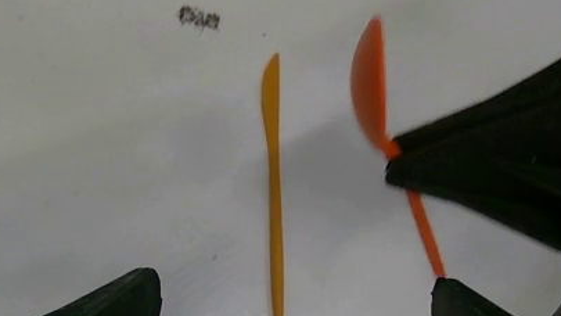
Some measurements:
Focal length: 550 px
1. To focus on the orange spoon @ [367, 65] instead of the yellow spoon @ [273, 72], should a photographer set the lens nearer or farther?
nearer
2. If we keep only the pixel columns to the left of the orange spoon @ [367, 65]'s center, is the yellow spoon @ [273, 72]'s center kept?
yes
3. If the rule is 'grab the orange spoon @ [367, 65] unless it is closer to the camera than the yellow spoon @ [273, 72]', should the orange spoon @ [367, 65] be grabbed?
no
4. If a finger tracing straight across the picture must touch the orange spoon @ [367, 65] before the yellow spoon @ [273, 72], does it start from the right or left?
right
